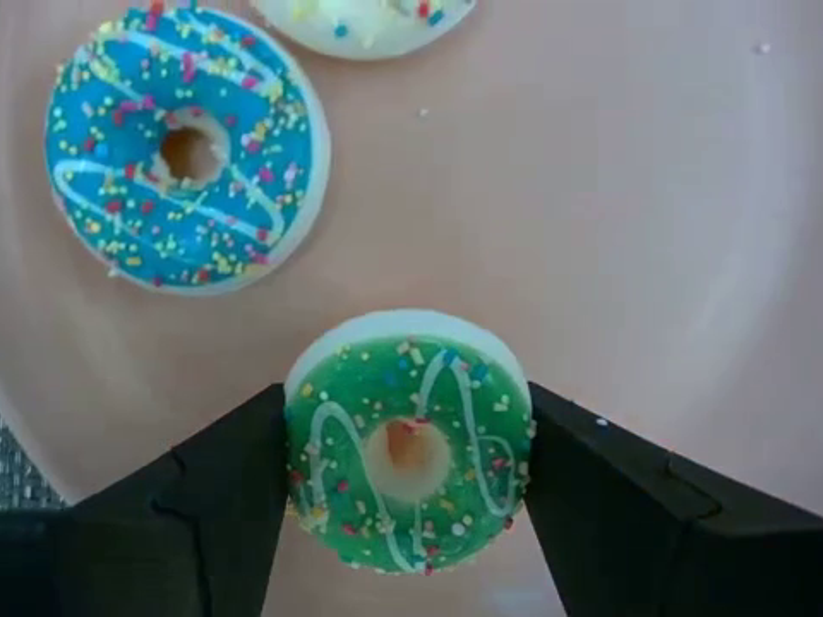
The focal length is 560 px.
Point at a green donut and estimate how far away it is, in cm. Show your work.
Pixel: (410, 425)
Edge pixels: (405, 310), (416, 570)
Size in pixels = sqrt((416 - 405)**2 + (570 - 310)**2) = 260 px
Actual size ~ 4.0 cm
Distance = focal length * actual size / size in pixels = 560 * 4.0 / 260 = 8.6 cm
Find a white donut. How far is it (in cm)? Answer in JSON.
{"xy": [348, 28], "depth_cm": 8.3}
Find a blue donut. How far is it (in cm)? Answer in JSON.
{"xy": [177, 69], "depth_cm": 7.8}
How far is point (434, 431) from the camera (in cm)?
8.3
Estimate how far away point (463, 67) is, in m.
0.09
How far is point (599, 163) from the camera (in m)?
0.10
